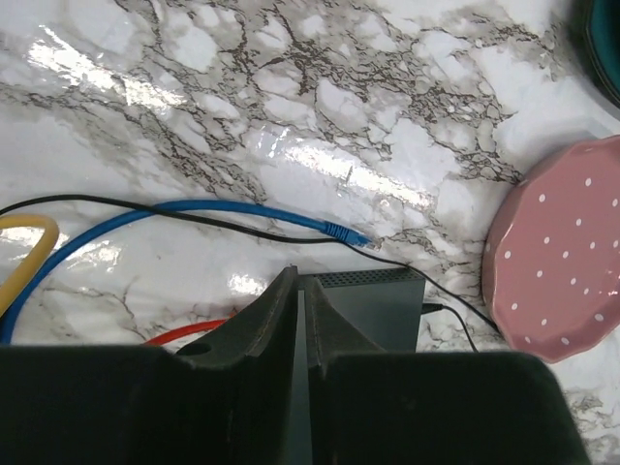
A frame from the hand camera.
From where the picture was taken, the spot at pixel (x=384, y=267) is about 28 cm away.
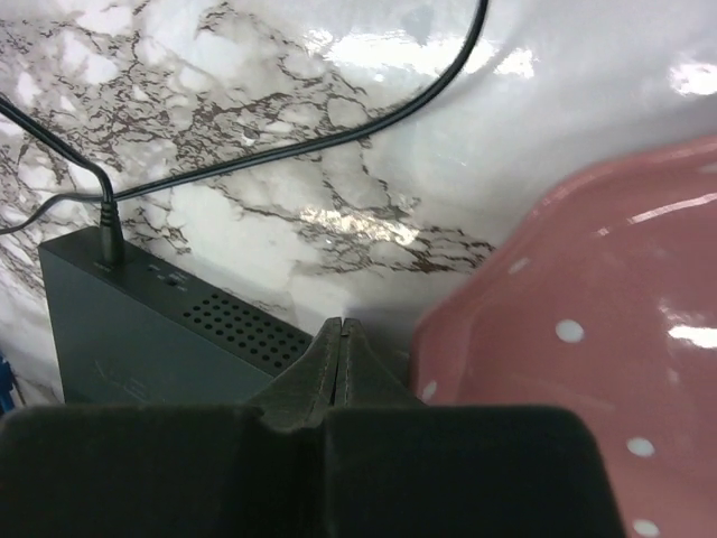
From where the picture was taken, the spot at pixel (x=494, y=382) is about 13 cm away.
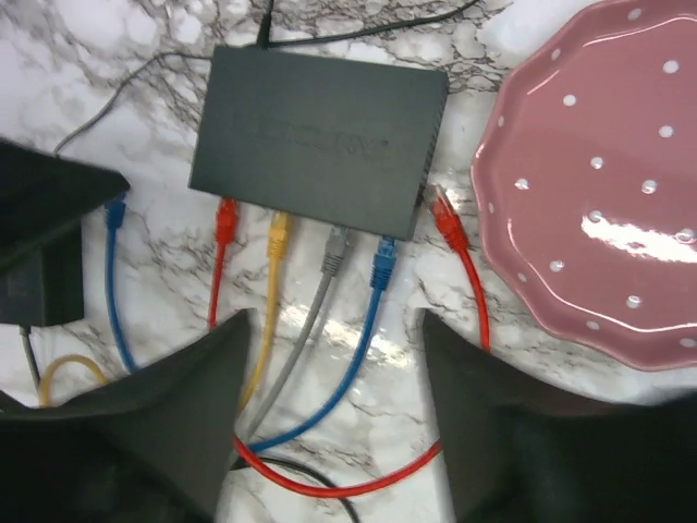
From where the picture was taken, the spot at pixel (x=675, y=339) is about 22 cm away.
